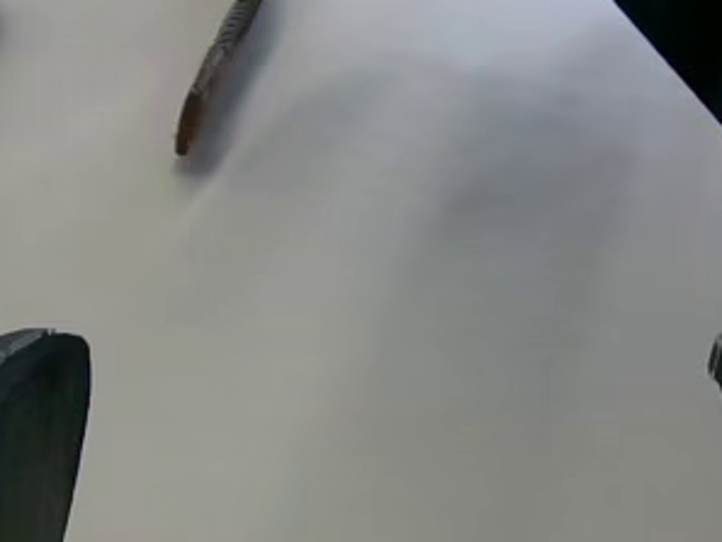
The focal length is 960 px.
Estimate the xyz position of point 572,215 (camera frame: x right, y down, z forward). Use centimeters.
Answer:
(7.6, -2.0, 35.3)

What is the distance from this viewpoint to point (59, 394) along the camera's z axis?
8.8 cm

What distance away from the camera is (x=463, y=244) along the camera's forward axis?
1.074ft

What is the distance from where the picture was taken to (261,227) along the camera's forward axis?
31.7cm

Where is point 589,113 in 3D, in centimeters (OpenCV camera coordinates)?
(9.8, -6.8, 42.6)

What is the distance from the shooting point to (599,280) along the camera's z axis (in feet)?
1.06

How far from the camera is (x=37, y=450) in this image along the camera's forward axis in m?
0.08

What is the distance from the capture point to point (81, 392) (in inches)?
3.85

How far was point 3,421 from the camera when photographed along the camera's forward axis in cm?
7.1

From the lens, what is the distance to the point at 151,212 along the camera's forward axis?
31.4 centimetres

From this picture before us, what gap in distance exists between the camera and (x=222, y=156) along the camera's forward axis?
1.139 ft
